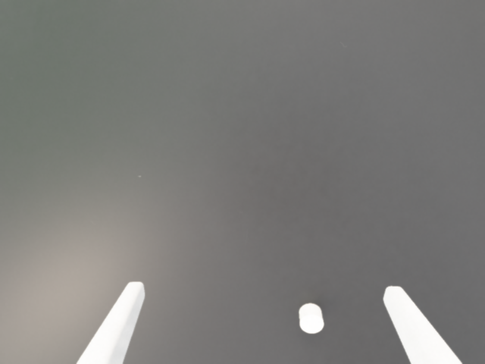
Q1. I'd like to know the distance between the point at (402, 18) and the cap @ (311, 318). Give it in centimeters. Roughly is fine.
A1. 19 centimeters

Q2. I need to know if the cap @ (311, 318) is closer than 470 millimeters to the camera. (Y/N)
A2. Y

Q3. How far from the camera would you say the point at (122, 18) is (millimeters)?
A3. 191 millimeters

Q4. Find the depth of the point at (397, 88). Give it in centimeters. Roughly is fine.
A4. 19 centimeters

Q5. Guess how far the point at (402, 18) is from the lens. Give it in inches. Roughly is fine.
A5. 7 inches

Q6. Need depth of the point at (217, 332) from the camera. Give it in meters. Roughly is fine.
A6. 0.26 meters

